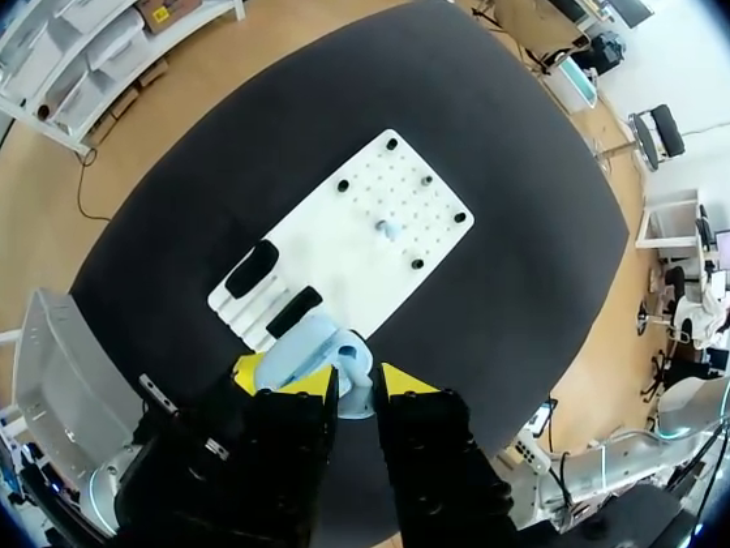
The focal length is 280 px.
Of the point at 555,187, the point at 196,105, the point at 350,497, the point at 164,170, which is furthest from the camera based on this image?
the point at 196,105

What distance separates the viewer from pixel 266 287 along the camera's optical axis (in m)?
0.282

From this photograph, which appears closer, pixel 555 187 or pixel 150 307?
pixel 150 307

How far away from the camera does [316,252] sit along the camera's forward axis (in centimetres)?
29.1

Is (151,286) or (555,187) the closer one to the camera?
(151,286)

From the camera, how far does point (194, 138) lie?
10.53 inches

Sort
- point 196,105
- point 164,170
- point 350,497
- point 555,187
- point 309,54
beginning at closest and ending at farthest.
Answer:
1. point 164,170
2. point 309,54
3. point 350,497
4. point 555,187
5. point 196,105

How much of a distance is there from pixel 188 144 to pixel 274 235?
175mm

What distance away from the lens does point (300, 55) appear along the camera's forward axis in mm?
287

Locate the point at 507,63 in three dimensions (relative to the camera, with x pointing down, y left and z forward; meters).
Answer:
(-0.392, -0.267, 0.349)

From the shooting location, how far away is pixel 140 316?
25.8cm

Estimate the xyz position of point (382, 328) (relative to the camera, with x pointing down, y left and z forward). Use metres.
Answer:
(0.062, -0.020, 0.312)

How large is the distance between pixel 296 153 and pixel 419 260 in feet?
0.614

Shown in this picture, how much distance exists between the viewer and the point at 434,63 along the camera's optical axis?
322 millimetres

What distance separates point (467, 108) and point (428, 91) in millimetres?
63

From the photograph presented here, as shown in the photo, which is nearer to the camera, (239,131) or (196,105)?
(239,131)

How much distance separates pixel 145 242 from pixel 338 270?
0.811 ft

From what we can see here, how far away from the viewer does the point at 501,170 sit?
0.340 meters

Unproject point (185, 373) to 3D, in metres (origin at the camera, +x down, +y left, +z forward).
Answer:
(0.124, 0.219, 0.270)

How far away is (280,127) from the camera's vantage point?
28.8 centimetres

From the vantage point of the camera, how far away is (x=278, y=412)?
0.067m

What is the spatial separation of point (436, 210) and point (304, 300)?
7.20 inches

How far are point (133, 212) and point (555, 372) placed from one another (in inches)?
26.88
